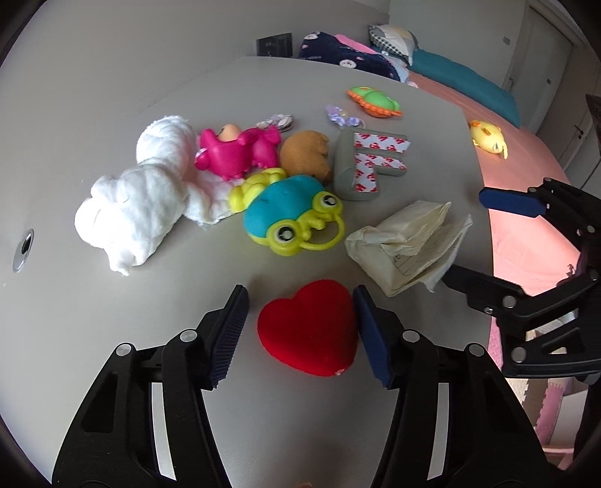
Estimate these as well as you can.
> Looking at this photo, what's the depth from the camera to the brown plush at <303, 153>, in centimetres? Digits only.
15.2
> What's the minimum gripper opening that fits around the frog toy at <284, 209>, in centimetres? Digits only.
5.5
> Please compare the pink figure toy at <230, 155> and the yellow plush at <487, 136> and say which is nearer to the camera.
pink figure toy
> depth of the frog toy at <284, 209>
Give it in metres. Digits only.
0.122
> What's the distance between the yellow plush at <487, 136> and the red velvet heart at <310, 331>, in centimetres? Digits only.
111.4
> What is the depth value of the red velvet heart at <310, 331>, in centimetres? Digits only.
9.4
